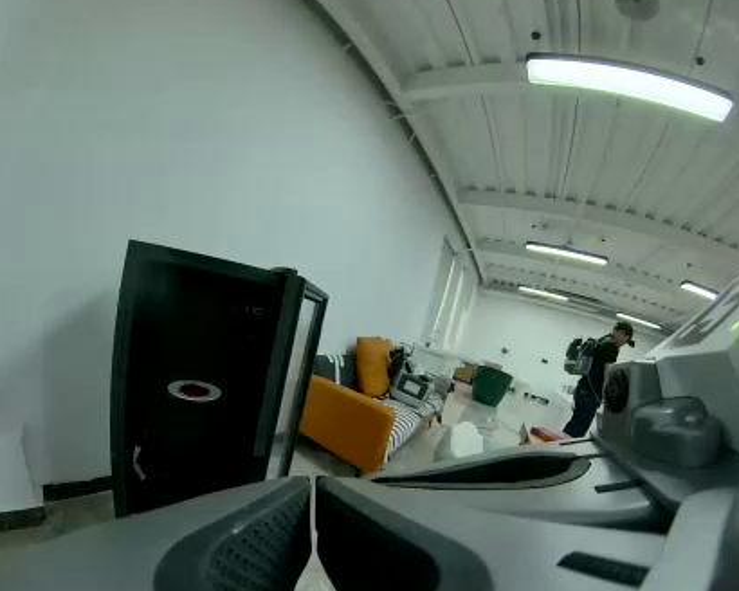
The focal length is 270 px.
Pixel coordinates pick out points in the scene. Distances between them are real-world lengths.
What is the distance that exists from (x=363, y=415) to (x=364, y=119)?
2.089 m

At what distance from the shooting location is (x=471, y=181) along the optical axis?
3613 mm

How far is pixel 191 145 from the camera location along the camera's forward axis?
916mm

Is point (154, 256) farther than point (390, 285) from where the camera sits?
No

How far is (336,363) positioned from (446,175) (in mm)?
2712

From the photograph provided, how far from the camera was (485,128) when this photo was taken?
2.594m

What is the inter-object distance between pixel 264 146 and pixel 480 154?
2661 mm

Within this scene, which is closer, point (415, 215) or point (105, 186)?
point (105, 186)

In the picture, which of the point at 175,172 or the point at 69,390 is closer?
the point at 69,390

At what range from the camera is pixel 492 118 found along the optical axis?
2.427m

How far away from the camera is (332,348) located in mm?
1978

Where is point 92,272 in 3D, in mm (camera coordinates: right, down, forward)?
(-932, -128, 658)

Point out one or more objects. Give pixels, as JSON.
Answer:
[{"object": "fridge", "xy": [197, 395]}, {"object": "person", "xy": [592, 375]}]

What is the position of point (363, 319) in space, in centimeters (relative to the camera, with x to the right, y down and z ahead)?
(-5.0, 20.2, 230.1)

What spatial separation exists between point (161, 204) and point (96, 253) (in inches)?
11.94

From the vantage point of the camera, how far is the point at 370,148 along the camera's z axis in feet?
6.801

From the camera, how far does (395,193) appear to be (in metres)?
2.530

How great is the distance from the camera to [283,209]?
140.9 cm
